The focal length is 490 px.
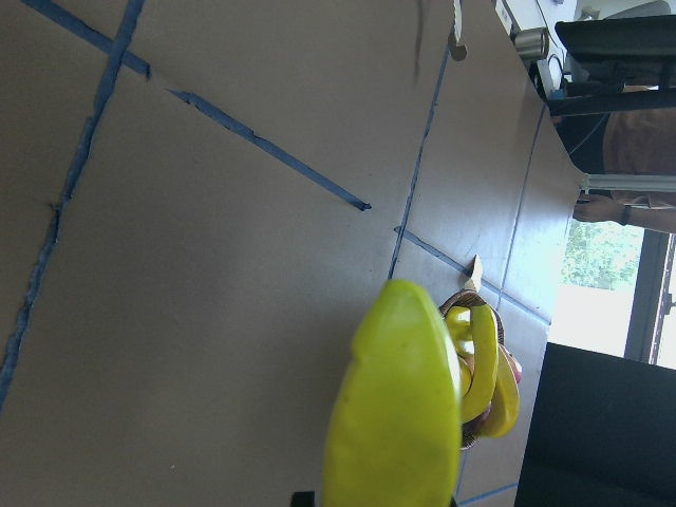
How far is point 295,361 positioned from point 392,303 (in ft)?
1.202

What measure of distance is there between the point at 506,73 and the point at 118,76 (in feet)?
2.273

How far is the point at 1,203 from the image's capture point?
0.920 ft

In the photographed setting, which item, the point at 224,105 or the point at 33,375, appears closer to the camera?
the point at 33,375

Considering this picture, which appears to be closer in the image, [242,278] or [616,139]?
[242,278]

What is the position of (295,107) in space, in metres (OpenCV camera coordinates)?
(-0.040, -0.138, 0.455)

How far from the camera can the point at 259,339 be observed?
454mm

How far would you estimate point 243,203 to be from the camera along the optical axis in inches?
16.55

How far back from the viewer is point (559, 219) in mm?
1200

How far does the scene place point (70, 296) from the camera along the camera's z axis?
317 millimetres

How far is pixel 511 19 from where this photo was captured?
92.3 cm

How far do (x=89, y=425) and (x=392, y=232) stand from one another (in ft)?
1.285

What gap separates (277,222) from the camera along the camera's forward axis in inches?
17.89

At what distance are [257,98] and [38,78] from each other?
0.171 metres

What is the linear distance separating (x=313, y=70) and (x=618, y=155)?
1273 mm

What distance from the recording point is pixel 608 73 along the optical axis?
107.9cm

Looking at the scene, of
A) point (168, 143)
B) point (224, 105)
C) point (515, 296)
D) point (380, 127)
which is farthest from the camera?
point (515, 296)

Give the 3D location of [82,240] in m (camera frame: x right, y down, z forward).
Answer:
(-0.166, -0.010, 0.319)

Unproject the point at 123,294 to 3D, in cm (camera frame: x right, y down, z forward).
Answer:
(-15.1, 2.7, 34.5)

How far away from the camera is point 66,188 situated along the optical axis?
30.7 cm

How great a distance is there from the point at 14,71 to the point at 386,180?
15.46 inches

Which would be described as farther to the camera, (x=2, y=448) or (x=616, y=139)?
(x=616, y=139)

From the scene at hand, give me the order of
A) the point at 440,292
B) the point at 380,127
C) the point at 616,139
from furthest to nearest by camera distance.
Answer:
the point at 616,139 → the point at 440,292 → the point at 380,127
